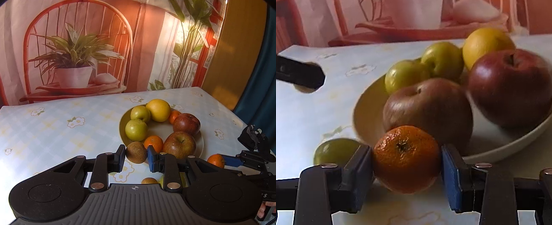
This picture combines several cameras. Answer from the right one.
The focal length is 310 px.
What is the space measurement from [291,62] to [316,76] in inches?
0.95

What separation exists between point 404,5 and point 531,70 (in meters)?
0.432

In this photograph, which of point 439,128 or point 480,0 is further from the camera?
point 480,0

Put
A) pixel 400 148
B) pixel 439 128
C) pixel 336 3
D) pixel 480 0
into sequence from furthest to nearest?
1. pixel 336 3
2. pixel 480 0
3. pixel 439 128
4. pixel 400 148

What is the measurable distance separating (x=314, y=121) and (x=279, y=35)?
54.1 centimetres

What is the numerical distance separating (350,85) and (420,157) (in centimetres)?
30.0

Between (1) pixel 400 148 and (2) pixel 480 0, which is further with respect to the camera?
(2) pixel 480 0

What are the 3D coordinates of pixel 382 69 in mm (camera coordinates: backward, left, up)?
(-436, 43, 60)

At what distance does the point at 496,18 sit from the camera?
21.18 inches

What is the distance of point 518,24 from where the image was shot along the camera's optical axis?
1.747 feet

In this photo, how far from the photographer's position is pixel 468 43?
31.2cm

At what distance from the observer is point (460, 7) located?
1.808ft

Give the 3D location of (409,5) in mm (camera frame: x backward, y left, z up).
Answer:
(-593, 9, 206)

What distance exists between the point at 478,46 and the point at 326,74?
25.5 centimetres

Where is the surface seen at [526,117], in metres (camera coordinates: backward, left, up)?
(-0.225, -0.083, -0.005)

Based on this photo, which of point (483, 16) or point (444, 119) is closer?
point (444, 119)

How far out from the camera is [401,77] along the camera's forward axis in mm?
305

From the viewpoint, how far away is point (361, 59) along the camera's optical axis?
0.485 meters

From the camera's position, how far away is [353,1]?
2.127ft

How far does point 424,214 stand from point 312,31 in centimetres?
64.2

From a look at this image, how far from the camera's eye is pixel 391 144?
0.423 feet

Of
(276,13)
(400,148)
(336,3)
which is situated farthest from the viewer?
(276,13)

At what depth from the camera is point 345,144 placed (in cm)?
21.7
